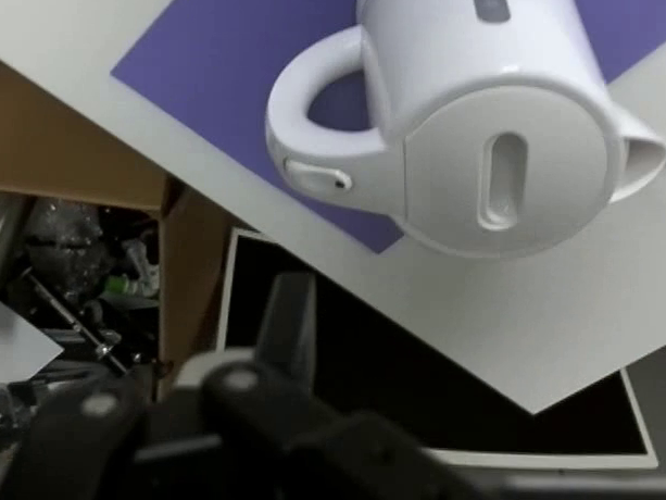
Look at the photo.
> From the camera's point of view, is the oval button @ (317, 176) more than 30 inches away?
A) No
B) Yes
A)
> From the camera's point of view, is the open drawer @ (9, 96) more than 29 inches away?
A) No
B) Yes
B)
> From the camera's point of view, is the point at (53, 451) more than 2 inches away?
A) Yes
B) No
A)
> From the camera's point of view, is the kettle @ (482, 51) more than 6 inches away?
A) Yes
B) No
A)
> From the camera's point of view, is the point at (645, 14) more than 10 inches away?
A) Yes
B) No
A)
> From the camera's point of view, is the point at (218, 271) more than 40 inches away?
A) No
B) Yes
B)
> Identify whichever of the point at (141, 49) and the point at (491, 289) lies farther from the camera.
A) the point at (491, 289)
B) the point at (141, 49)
A)
